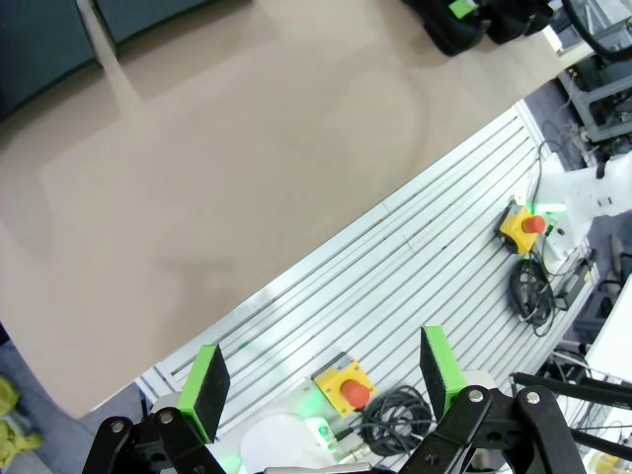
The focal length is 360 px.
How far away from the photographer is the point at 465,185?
70.1cm

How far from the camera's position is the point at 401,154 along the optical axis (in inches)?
19.77

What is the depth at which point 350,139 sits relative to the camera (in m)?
0.478

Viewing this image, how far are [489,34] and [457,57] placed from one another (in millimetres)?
131

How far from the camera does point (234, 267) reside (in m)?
0.427

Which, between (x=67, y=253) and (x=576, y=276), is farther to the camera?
(x=576, y=276)

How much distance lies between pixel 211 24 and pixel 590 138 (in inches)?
104.71

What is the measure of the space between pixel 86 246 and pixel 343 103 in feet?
1.274

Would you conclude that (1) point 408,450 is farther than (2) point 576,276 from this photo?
No

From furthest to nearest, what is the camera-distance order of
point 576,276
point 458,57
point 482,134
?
1. point 576,276
2. point 482,134
3. point 458,57

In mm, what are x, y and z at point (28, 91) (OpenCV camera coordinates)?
(-335, -176, 289)

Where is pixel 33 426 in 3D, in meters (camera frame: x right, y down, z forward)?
(-1.210, 0.778, 1.026)

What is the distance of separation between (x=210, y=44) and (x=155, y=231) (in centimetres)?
26.2

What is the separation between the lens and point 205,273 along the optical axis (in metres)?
0.416

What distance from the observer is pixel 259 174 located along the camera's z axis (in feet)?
1.440

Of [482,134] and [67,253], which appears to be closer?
[67,253]

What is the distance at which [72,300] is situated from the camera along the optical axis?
0.363 m

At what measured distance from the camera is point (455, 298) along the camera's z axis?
0.686 metres

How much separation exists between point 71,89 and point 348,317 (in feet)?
1.851

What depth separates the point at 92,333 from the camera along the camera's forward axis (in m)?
0.369

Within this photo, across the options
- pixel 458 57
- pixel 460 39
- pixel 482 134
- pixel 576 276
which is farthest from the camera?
pixel 576 276

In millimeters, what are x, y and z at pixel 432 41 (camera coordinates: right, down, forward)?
(199, -350, 534)

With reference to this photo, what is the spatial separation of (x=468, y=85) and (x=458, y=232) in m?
0.293
